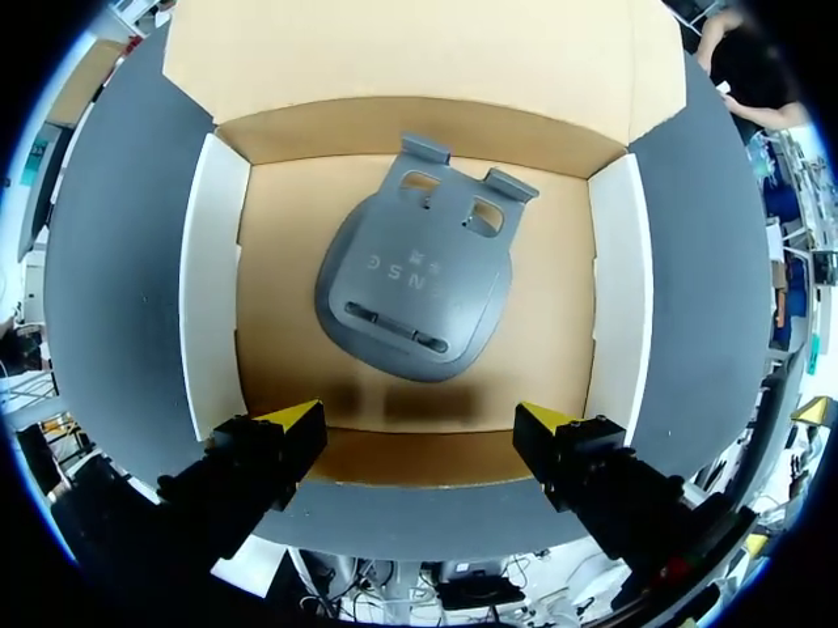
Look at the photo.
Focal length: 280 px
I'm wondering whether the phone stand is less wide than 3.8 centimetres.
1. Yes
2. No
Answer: 2
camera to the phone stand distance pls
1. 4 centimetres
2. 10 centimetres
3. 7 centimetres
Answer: 2
